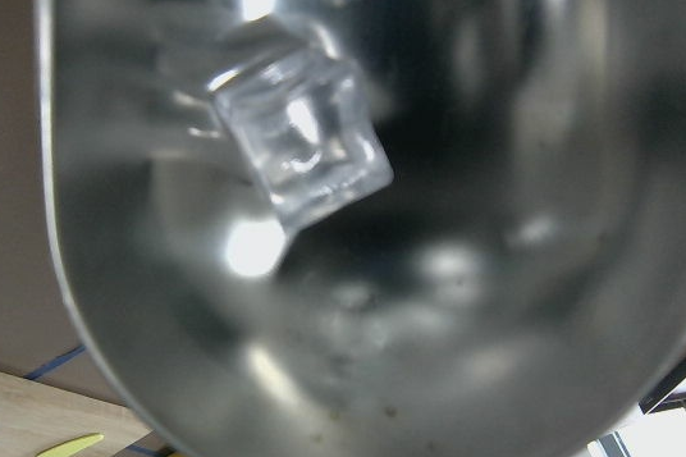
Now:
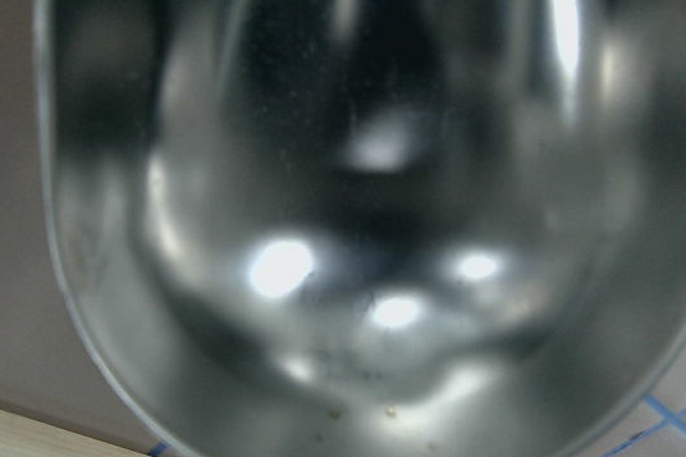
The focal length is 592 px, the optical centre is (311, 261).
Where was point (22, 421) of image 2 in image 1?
out of view
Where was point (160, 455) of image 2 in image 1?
[39, 378]
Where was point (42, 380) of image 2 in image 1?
out of view
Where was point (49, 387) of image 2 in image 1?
out of view
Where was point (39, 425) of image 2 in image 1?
out of view
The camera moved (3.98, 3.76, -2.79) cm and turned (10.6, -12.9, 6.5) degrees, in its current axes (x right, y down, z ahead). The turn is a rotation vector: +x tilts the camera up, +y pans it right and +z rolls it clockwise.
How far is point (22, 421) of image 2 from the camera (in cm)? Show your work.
In image 1: out of view, so can't triangulate
Depth by eye ≈ 48.6 cm
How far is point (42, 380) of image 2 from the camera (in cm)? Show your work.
In image 1: out of view, so can't triangulate
Depth by eye ≈ 46.8 cm
